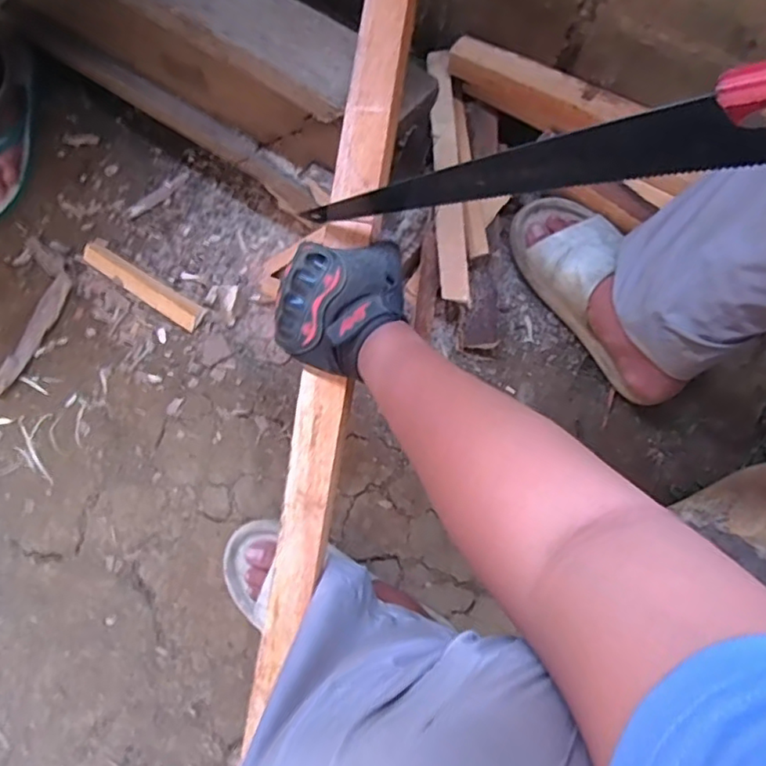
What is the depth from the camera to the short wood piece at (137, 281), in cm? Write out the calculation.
Edge pixels: (84, 249), (200, 322)
True size across the line of sight ≈ 17.9 cm
Size in pixels = √((200 - 84)² + (322 - 249)²) = 137 px
Focal length ≈ 600 px
Depth = focal length × true size / size in pixels = 600 × 17.9 / 137 = 78.4 cm
